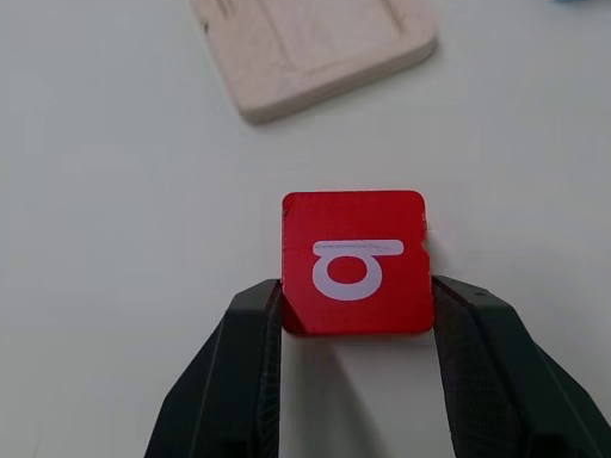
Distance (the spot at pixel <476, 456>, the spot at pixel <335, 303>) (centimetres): 4
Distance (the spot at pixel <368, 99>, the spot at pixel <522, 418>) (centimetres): 9
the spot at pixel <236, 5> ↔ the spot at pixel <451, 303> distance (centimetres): 10
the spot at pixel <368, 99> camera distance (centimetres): 13
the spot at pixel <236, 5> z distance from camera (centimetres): 13
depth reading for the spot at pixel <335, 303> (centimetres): 9
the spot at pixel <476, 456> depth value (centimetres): 7
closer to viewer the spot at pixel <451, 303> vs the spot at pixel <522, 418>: spot at pixel <522, 418>
